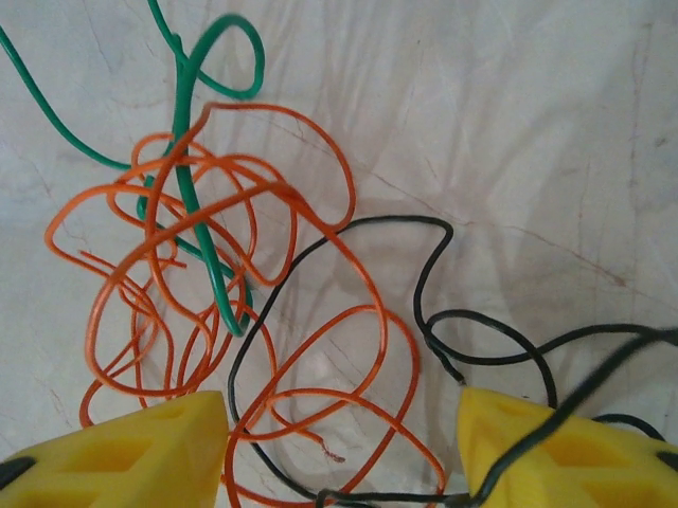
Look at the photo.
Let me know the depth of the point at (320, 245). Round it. 13 centimetres
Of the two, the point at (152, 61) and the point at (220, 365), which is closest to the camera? the point at (220, 365)
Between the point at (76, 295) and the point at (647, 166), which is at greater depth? the point at (76, 295)
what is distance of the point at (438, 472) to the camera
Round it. 10 centimetres
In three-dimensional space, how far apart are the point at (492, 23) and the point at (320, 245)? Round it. 8 centimetres
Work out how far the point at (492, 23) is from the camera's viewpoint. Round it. 11 centimetres
